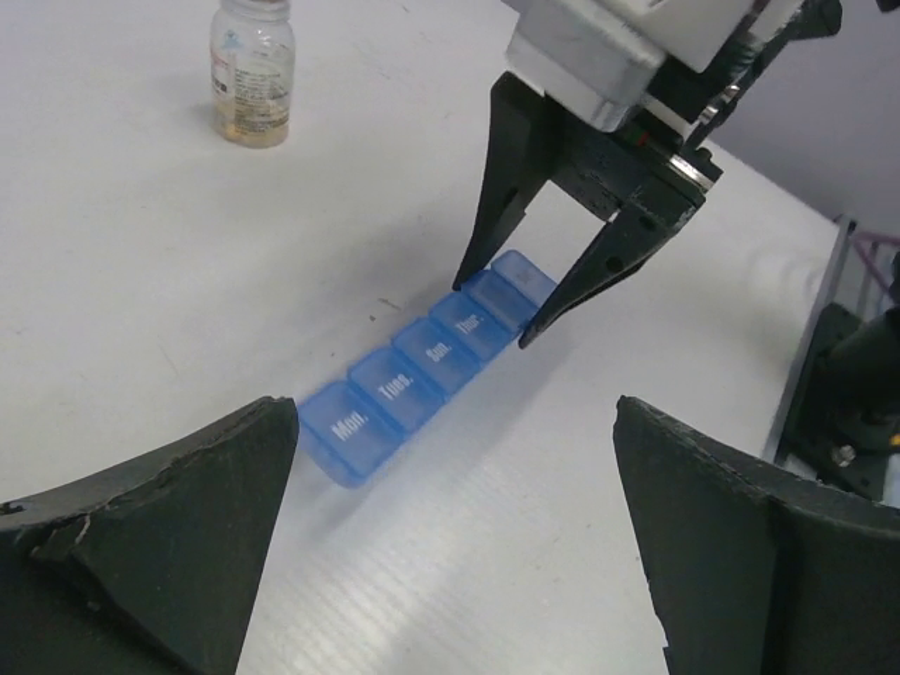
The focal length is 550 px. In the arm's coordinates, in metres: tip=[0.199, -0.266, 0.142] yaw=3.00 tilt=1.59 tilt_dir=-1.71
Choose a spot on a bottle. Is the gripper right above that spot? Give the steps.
Bottle: at (251, 35)
Spot straight below the gripper: (361, 558)
Offset right in the picture ≈ -0.114 m
Offset up in the picture ≈ 0.263 m
Picture right, in the arm's axes = (cos(yaw), sin(yaw)) = (cos(3.00), sin(3.00)) = (-0.990, 0.141)
Picture up, in the arm's axes = (-sin(yaw), cos(yaw)) = (-0.141, -0.990)
Move = offset right × picture right + offset up × picture up = -0.114 × (-0.990, 0.141) + 0.263 × (-0.141, -0.990) = (0.076, -0.276) m
New position = tip + move = (0.199, -0.266) + (0.076, -0.276) = (0.275, -0.542) m
Distance to move = √(0.076² + (-0.276)²) = 0.286 m
Lined up (within 0.02 m)? 0.286 ≥ 0.02, so no
